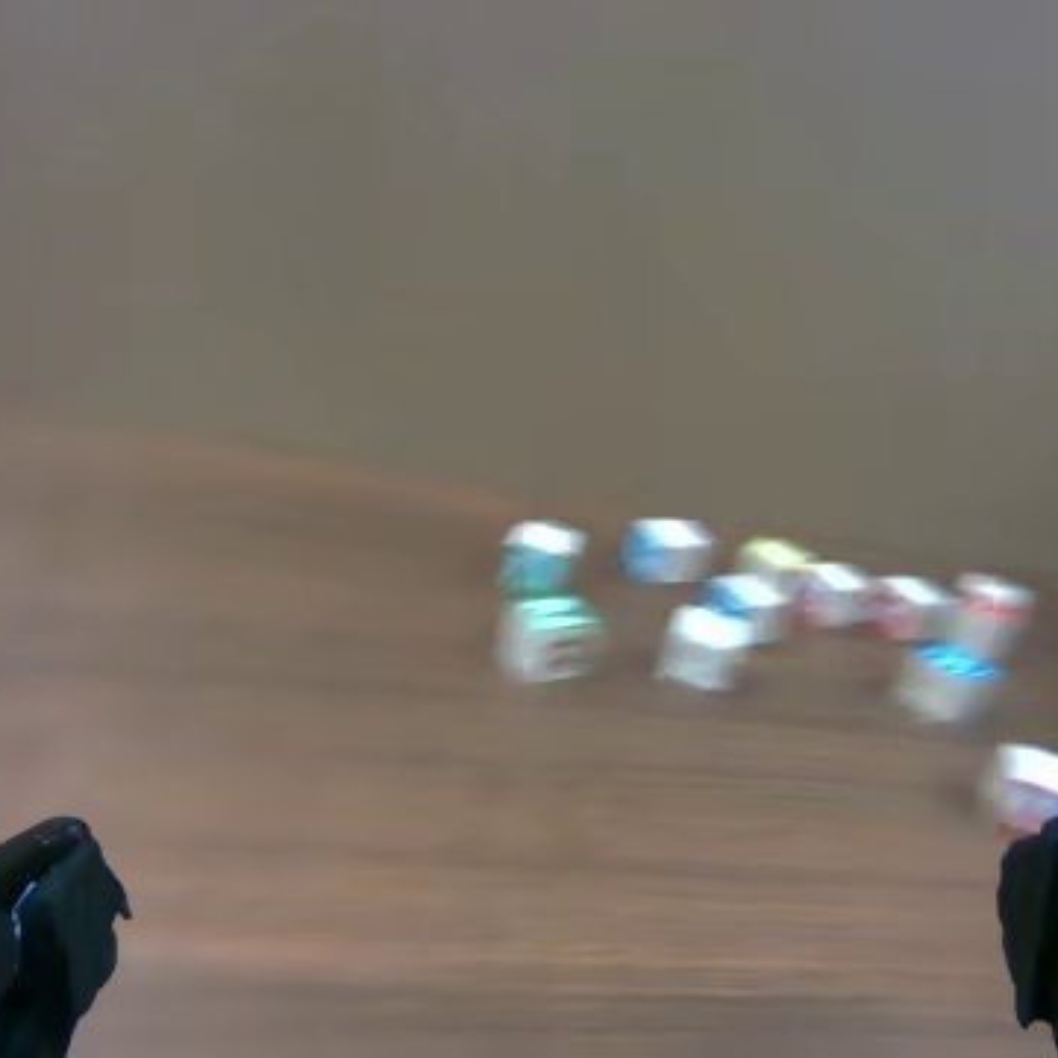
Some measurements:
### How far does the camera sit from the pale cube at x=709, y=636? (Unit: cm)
47.9 cm

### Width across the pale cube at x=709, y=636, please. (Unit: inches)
1.6 in

